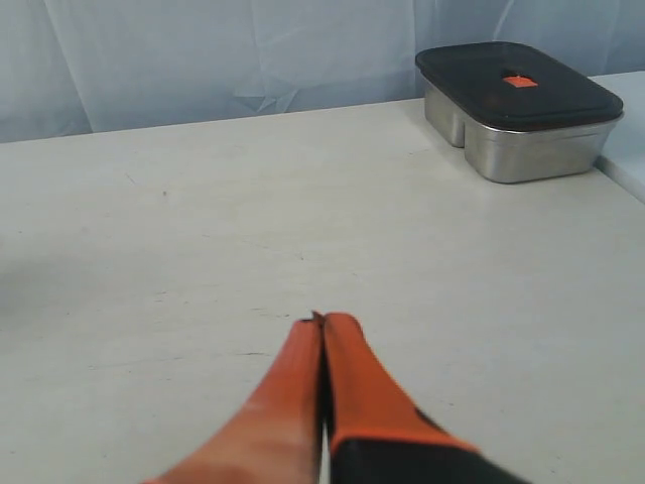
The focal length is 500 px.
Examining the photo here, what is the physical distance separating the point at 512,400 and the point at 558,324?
0.076 metres

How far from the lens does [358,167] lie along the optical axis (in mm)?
526

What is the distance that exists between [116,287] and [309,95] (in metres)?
0.419

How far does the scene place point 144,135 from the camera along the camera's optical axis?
0.619 metres

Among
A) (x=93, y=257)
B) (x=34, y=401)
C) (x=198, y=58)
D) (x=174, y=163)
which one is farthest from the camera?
(x=198, y=58)

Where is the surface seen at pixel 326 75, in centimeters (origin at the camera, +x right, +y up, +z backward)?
(0.7, 20.4, -69.5)

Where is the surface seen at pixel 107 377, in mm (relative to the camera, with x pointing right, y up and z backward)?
(-137, -100, -321)

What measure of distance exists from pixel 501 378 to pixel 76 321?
294 millimetres

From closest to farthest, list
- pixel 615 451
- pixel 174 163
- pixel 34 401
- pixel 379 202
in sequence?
1. pixel 615 451
2. pixel 34 401
3. pixel 379 202
4. pixel 174 163

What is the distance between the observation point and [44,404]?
1.006ft

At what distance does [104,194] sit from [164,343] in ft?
0.753

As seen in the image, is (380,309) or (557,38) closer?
(380,309)

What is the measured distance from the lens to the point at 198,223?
1.500ft

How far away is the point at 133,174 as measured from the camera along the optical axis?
1.765 feet

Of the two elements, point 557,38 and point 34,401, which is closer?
point 34,401

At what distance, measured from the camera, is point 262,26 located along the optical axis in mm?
649

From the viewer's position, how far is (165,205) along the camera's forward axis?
0.486 meters

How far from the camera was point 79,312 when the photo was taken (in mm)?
371

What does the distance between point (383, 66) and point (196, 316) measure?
0.476 metres

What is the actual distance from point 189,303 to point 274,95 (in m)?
0.409

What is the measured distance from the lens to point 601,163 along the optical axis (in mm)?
504

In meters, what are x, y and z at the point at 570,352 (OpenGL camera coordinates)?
(0.159, -0.084, -0.320)

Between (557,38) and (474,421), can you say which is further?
(557,38)
